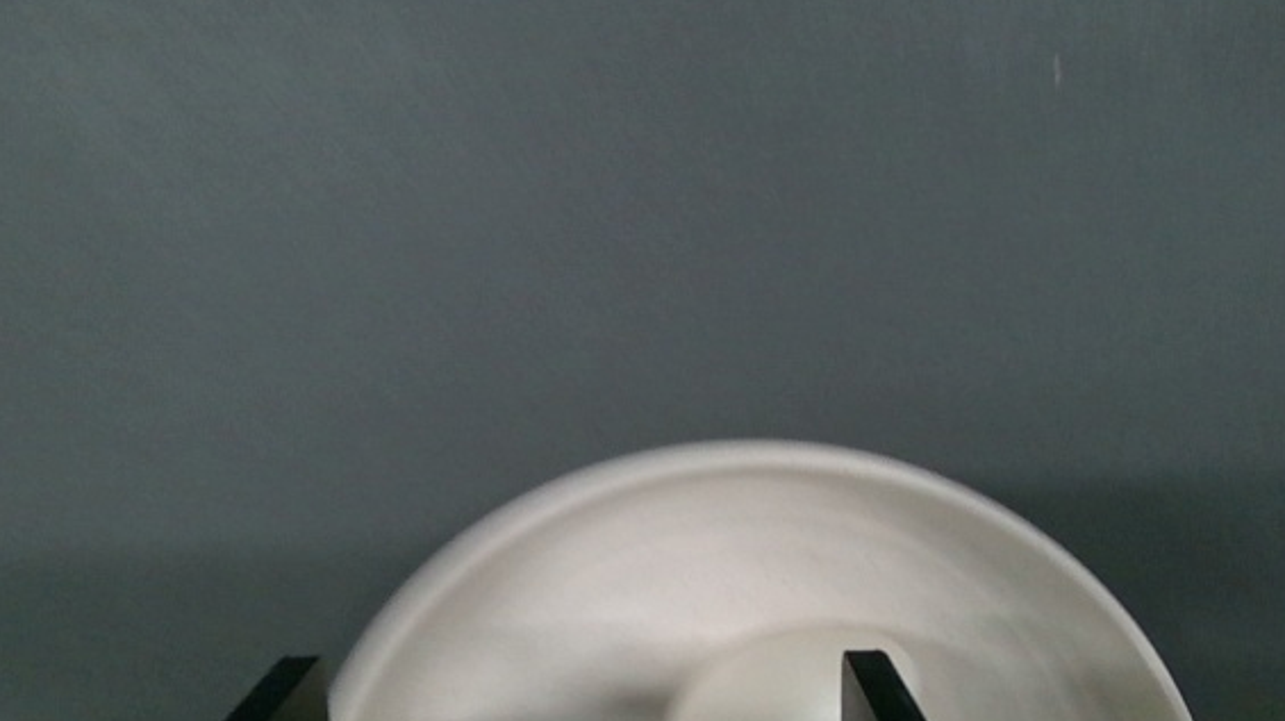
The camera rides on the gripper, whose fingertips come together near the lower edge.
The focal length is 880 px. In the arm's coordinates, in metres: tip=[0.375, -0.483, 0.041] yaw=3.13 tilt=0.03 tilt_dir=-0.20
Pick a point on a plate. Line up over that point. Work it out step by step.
Plate: pixel (567, 619)
Where the gripper would land: (604, 630)
Gap right in the image: about -0.009 m
Gap up in the image: about 0.003 m
Image right, in the arm's axes = (cos(yaw), sin(yaw)) = (cos(3.13), sin(3.13)) = (-1.000, 0.012)
Image up, in the arm's axes = (-sin(yaw), cos(yaw)) = (-0.012, -1.000)
Move = gap right * image right + gap up * image up = -0.009 * (-1.000, 0.012) + 0.003 * (-0.012, -1.000) = (0.009, -0.003) m
New position = tip + move = (0.375, -0.483) + (0.009, -0.003) = (0.384, -0.486) m
Length of the move = sqrt(0.009^2 + (-0.003)^2) = 0.009 m
Already lined up (within 0.02 m)? 0.009 < 0.02, so yes
